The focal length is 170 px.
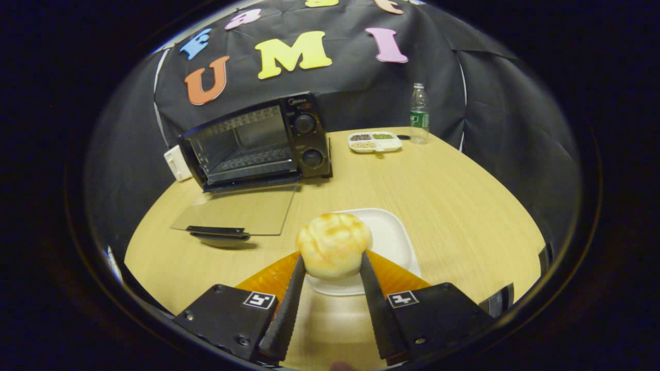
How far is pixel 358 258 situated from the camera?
12.9 cm

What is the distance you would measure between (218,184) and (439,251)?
0.479 m

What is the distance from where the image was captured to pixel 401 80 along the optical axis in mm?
573

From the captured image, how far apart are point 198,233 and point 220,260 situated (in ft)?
0.227

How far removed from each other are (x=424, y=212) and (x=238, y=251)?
0.302 metres

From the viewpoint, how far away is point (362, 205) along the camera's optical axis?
0.271 m

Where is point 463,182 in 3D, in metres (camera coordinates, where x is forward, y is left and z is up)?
(0.266, -0.278, 0.015)

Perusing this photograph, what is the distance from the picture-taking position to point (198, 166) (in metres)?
0.317

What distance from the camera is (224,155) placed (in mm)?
421

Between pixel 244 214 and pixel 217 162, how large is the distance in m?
0.229

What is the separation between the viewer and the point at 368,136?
1.603ft

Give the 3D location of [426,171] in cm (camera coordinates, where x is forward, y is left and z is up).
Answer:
(32.1, -21.0, 4.4)

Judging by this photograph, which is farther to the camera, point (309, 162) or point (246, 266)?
point (309, 162)

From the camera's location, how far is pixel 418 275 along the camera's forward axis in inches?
5.76

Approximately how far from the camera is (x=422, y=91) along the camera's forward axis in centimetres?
34.7

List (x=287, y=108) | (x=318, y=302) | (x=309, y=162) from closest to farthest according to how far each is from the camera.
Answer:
1. (x=318, y=302)
2. (x=287, y=108)
3. (x=309, y=162)

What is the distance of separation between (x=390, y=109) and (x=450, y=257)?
746 mm

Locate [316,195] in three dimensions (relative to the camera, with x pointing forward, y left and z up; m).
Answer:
(0.314, 0.028, -0.014)

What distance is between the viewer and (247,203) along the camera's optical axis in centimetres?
32.1

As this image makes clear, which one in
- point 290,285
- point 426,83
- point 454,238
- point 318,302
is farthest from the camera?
point 426,83

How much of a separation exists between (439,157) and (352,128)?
18.42 inches

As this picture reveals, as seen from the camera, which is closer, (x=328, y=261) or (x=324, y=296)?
(x=328, y=261)

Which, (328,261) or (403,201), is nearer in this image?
(328,261)
